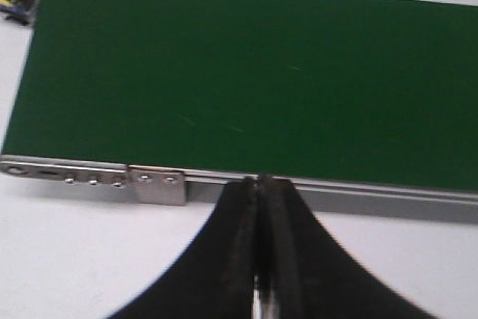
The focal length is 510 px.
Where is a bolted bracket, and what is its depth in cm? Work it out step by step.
Position in the image: (156, 185)
Endpoints: (131, 183), (185, 188)
Apparent size = √((185 - 131)² + (188 - 183)²) = 54 px
True size ≈ 3.5 cm
Depth = focal length · true size / apparent size = 510 · 3.5 / 54 = 33.1 cm
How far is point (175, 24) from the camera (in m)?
0.362
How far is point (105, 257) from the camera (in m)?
0.351
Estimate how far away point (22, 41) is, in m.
0.422
